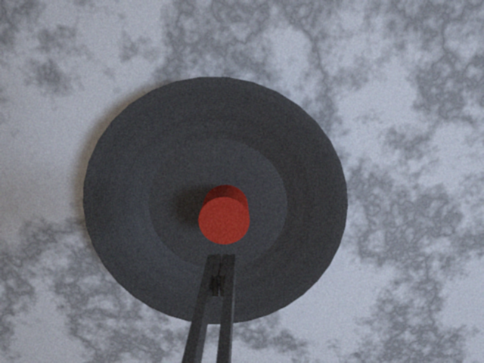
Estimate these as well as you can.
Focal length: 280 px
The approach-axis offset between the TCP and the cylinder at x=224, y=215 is 6.9 cm.
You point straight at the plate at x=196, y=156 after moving 2.6 cm left and 2.8 cm up.
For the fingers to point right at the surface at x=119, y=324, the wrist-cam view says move down.
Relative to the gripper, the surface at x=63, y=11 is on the left.
